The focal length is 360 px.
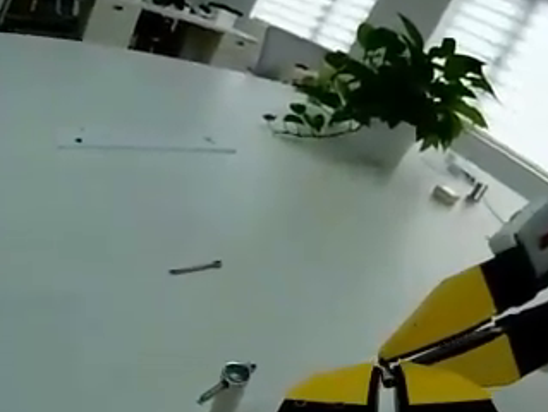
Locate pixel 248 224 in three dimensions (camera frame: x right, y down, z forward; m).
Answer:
(-0.029, 0.020, 0.405)

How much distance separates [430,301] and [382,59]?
81.3 cm

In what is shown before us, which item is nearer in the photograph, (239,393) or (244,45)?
(239,393)

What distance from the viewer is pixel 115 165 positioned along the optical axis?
398mm

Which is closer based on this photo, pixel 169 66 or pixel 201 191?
pixel 201 191

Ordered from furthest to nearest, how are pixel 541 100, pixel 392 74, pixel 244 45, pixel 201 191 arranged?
pixel 244 45
pixel 541 100
pixel 392 74
pixel 201 191

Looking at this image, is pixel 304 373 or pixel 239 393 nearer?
pixel 239 393

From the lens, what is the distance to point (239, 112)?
780 millimetres

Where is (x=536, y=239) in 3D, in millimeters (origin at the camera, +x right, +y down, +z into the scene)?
(102, 14, 114)

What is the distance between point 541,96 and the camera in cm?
183.4

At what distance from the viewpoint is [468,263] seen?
0.529 m

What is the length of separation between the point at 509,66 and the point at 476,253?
2.152 m

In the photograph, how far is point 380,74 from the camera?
0.762 metres

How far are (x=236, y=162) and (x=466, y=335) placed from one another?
1.504ft

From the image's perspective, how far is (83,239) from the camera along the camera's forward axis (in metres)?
0.280

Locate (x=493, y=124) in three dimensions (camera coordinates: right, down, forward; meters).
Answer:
(1.483, -0.580, 2.103)

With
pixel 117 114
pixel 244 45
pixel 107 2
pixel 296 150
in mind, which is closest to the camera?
pixel 117 114

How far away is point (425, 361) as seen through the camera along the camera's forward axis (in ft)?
0.371

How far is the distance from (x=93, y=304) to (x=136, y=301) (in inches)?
1.37

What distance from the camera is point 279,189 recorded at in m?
0.515

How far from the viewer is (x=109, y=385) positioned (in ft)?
0.606

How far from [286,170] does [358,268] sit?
23.2 cm

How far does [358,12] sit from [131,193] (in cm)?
332.7
